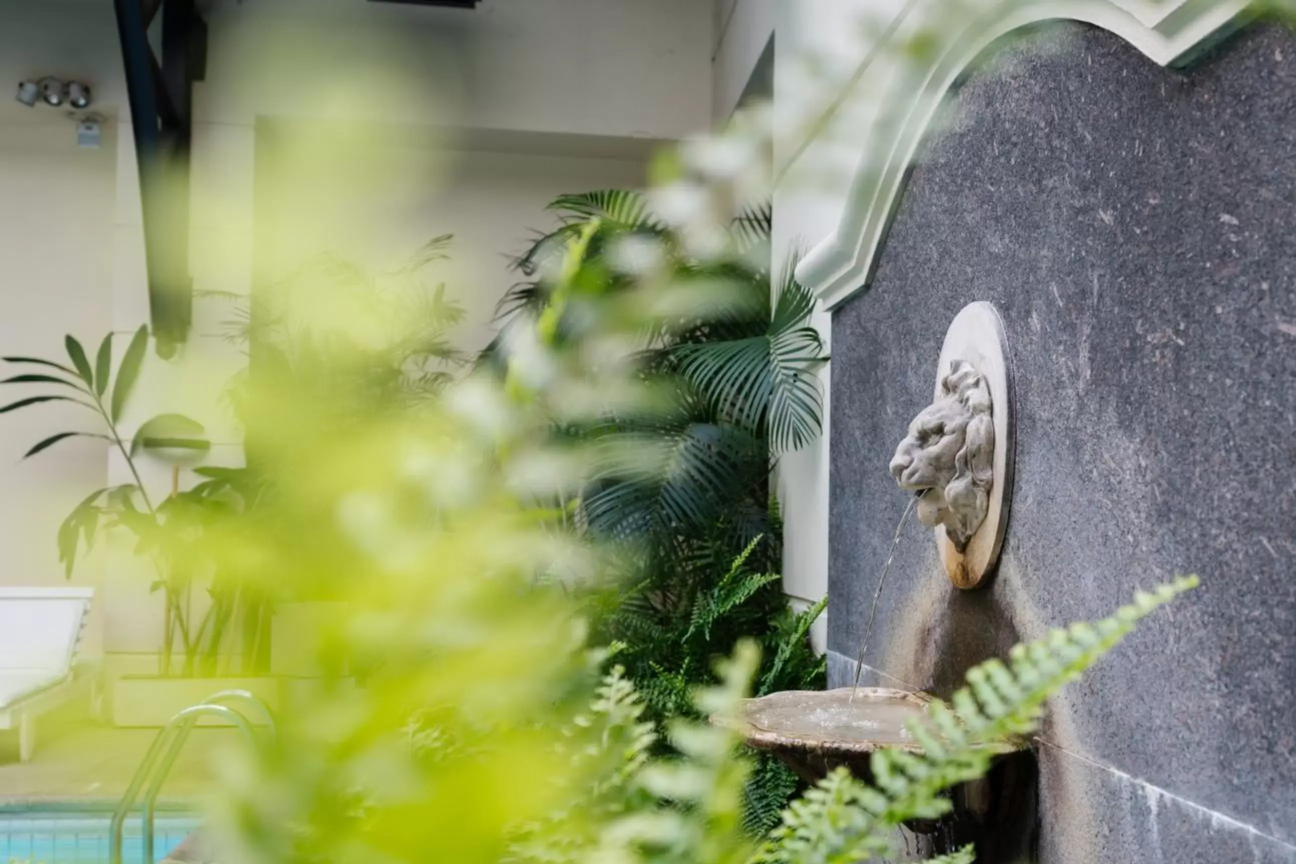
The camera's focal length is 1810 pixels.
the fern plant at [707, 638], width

~65 cm

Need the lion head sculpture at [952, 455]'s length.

~35 cm

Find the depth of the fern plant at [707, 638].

~463 cm

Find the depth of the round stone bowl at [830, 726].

~323 cm

